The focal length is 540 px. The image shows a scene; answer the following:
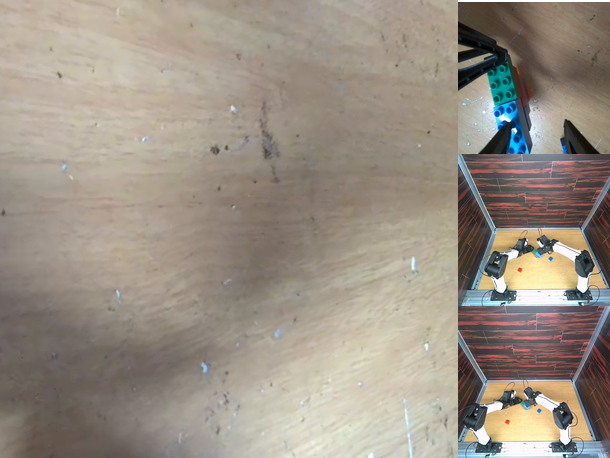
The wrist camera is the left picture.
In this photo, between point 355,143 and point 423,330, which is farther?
point 423,330

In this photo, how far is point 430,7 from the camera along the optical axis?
434 millimetres

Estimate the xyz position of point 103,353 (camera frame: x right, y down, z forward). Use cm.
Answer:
(-4.0, 3.7, 16.9)

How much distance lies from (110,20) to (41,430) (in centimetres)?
12.9

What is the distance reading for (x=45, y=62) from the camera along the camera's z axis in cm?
16.2

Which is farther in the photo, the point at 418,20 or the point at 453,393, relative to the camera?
the point at 418,20

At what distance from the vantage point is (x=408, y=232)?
1.168ft

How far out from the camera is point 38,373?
15.0cm

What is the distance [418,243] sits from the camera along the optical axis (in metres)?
0.367

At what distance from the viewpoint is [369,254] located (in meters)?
0.314

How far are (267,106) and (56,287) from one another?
0.137 m

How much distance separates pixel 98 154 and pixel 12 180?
0.034 m

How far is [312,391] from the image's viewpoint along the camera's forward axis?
0.259m

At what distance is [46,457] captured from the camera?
0.149 meters

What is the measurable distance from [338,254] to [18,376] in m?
0.183

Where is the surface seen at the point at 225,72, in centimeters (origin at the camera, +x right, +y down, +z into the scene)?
(-0.3, -6.2, 23.3)

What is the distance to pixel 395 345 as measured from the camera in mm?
327

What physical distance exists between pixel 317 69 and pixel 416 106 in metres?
0.122

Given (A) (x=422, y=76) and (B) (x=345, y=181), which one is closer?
(B) (x=345, y=181)

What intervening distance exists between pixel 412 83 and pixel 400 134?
4.5cm

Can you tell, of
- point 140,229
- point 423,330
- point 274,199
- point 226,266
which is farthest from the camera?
point 423,330

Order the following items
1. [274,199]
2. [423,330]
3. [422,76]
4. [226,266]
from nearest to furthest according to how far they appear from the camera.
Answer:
[226,266], [274,199], [423,330], [422,76]

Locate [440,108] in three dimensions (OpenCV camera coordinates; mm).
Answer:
(139, -79, 422)
